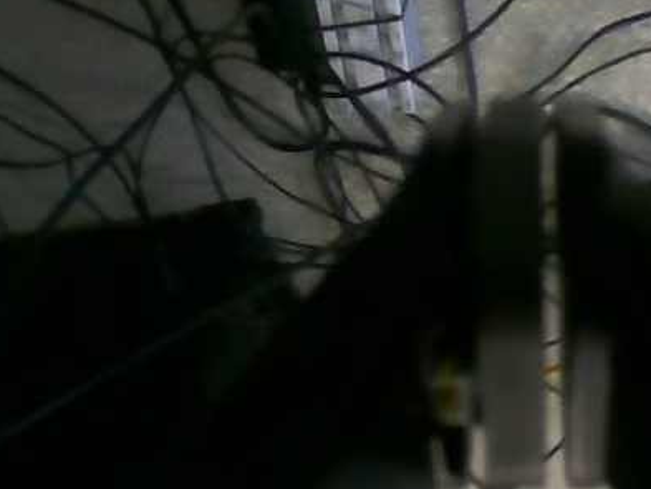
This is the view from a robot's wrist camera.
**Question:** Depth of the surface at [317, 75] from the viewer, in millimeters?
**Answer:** Depth: 721 millimeters.

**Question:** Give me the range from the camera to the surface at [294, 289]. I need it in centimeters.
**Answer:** It's 93.1 centimeters away.

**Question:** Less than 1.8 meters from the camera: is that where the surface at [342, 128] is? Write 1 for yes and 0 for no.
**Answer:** 1

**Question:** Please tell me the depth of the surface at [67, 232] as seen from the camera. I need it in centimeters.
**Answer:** Approximately 96.1 centimeters.

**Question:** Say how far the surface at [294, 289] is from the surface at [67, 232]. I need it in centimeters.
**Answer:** roughly 22.3 centimeters

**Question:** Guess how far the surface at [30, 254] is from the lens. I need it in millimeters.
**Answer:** 977 millimeters from the camera.

